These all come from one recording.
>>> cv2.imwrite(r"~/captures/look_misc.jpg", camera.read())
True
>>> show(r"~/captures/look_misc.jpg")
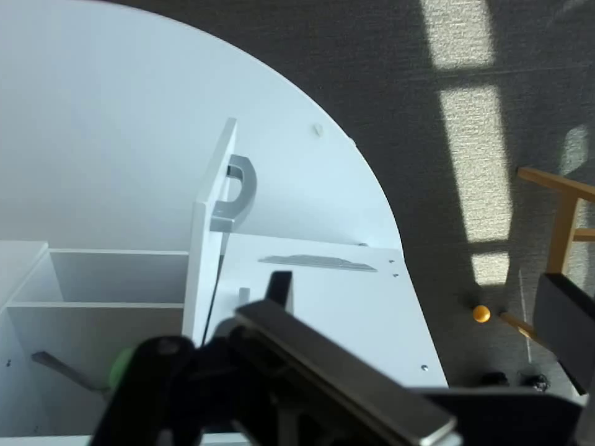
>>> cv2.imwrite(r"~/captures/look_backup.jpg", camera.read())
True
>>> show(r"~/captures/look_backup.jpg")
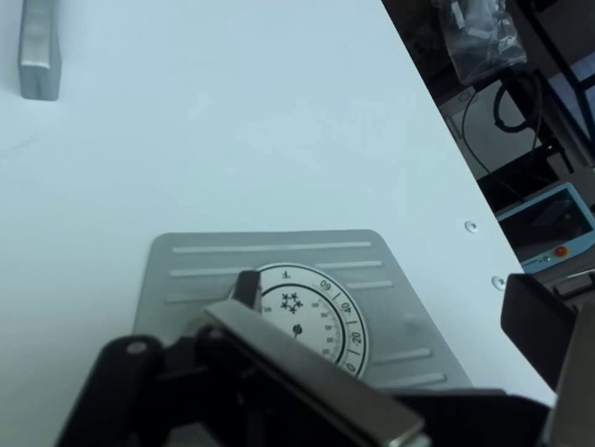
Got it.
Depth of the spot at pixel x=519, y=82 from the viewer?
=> 72.6 in
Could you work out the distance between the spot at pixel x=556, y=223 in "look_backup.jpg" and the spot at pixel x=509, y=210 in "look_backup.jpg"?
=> 6.9 in
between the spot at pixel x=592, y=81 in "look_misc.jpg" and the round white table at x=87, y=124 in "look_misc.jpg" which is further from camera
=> the spot at pixel x=592, y=81 in "look_misc.jpg"
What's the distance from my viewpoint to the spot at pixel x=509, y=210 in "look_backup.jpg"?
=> 68.3 in
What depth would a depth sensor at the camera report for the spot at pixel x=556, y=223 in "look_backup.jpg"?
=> 63.3 in
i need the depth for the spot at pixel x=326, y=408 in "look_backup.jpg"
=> 3.1 in
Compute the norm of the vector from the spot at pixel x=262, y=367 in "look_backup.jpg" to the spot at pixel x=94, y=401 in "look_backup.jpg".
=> 1.2 in
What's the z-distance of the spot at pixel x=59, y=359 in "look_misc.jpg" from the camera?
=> 23.8 in
